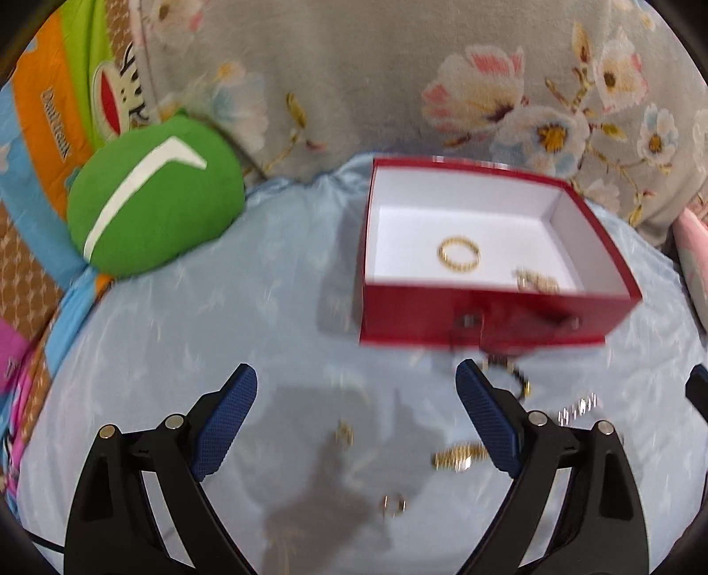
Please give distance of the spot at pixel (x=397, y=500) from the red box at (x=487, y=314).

About 0.173 meters

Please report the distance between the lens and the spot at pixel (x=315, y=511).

About 0.153 meters

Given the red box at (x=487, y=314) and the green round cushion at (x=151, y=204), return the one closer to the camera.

The red box

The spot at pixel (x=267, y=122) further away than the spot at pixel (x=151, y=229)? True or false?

True

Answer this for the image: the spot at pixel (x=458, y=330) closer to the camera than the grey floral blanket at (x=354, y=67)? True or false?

True

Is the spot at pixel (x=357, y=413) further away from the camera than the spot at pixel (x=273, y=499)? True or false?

True

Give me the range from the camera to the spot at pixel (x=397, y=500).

About 0.159 meters

